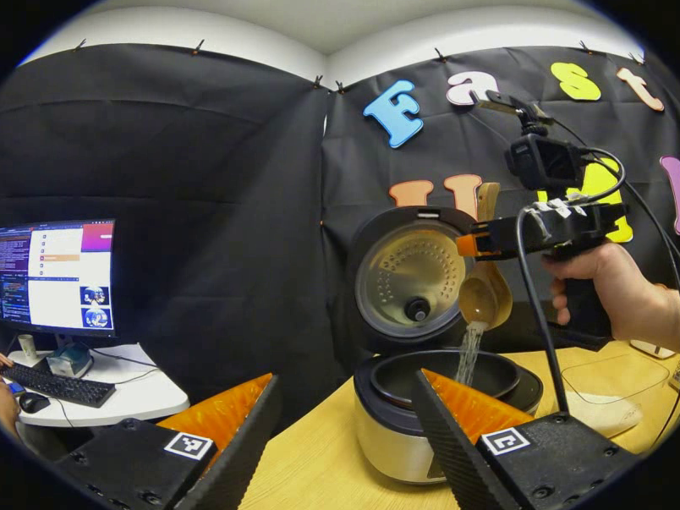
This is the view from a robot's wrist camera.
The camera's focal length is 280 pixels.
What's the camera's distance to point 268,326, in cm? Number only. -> 87.0
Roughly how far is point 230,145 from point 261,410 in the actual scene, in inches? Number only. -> 37.4
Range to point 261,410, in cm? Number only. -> 10.2
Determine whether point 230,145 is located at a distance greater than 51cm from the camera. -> Yes.
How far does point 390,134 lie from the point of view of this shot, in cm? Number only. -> 93.8
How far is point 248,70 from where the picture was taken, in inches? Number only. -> 31.4
